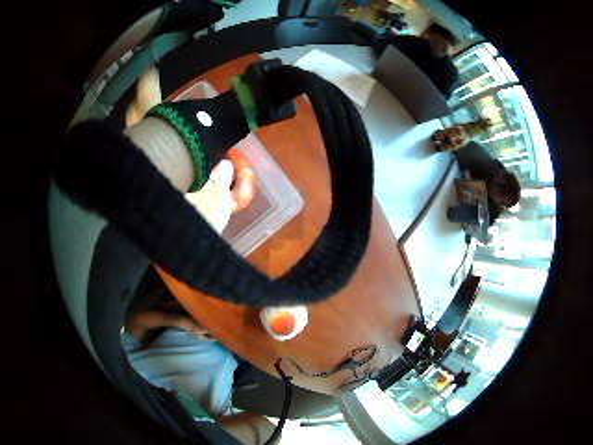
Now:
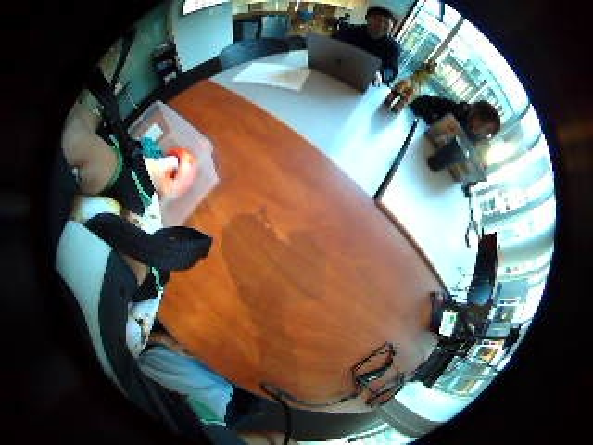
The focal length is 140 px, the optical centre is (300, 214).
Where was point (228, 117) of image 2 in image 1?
[290, 124]
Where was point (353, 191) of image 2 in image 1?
[384, 232]
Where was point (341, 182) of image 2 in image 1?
[380, 224]
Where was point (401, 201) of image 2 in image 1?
[415, 244]
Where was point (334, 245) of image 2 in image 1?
[360, 274]
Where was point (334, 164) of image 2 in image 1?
[380, 206]
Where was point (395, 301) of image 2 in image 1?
[385, 314]
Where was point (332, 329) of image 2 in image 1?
[340, 329]
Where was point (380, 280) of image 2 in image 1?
[381, 300]
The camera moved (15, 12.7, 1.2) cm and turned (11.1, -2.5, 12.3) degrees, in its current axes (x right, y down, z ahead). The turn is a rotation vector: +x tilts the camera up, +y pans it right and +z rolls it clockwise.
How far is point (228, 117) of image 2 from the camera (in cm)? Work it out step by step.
In image 1: (290, 124)
Lens distortion: too large to triangulate
Depth by eye ~ 30.5 cm
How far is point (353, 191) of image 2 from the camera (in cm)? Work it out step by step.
In image 1: (384, 232)
Lens distortion: too large to triangulate
Depth by eye ~ 33.6 cm
